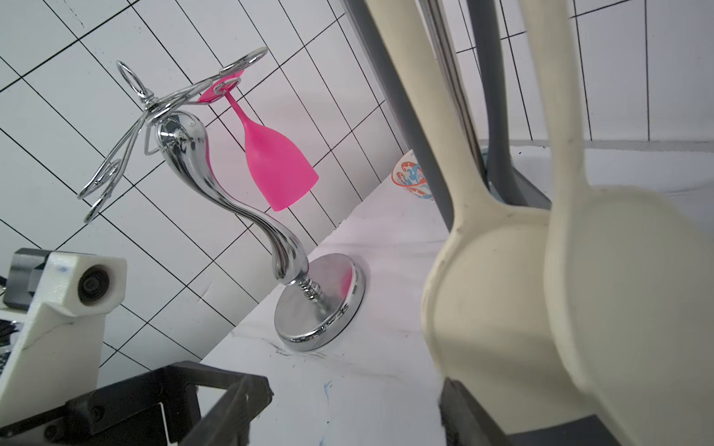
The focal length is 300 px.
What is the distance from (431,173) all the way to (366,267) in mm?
337

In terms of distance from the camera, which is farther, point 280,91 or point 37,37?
point 280,91

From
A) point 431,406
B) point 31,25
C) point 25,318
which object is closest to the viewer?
point 25,318

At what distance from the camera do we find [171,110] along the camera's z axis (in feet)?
0.960

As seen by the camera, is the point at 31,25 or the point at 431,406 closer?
the point at 431,406

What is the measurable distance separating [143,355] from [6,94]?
40.5cm

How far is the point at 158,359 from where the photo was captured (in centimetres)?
52.2

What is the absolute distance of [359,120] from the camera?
0.620 m

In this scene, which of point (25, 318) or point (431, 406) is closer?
point (25, 318)

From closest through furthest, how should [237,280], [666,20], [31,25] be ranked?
[666,20]
[31,25]
[237,280]

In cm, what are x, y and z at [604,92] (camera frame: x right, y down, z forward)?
(28.7, -14.1, 36.5)

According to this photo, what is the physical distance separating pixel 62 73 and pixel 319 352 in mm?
481

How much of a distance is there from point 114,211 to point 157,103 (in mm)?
255

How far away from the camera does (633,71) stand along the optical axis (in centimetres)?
33.3

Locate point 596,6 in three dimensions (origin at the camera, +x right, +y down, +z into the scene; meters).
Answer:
(0.245, -0.207, 0.322)

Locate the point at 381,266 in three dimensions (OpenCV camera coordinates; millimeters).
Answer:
(33, 58, 427)

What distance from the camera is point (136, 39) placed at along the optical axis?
0.414 m

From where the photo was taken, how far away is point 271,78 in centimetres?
51.7

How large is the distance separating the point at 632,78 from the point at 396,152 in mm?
403

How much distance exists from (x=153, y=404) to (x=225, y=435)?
0.508ft

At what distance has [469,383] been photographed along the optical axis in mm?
107

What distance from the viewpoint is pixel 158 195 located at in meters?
0.466

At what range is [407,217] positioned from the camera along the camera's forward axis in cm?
47.9
